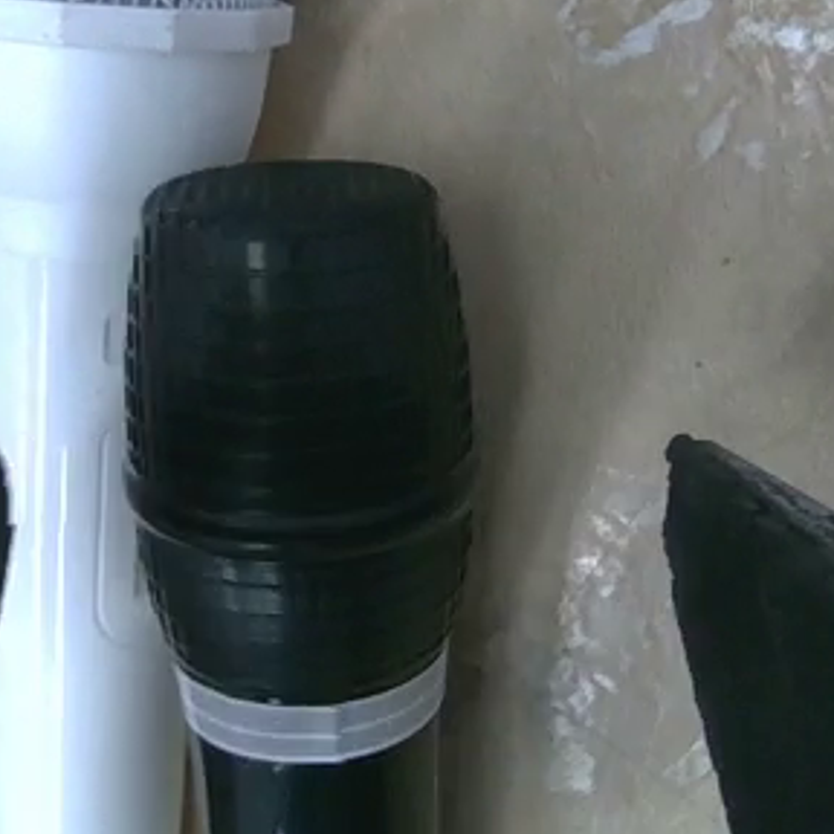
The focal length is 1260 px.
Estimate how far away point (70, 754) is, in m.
0.192
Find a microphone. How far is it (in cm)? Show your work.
Location: (296, 308)
Edge pixels: (149, 579), (461, 579)
Size in pixels = 461 - 149 = 312 px
Real size ~ 3.9 cm
Distance from the camera = focal length * real size / size in pixels = 1260 * 3.9 / 312 = 15.8 cm
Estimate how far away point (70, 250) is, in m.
0.164
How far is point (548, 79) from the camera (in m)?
0.171
